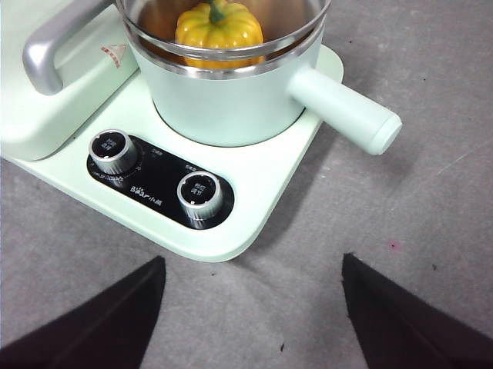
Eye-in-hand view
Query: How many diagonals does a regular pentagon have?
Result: A regular pentagon has five diagonals.
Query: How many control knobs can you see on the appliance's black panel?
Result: Two knobs
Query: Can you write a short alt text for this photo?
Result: A pale green electric cooker holding a small yellow pumpkin sits on a grey surface, seen from above.
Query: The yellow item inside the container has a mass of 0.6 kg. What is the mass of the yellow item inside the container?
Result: 0.6 kg
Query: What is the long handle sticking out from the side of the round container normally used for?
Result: It is used to hold and lift the container, for example when moving or pouring.
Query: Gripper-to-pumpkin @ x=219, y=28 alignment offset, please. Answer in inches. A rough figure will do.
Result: left: 1, up: 3
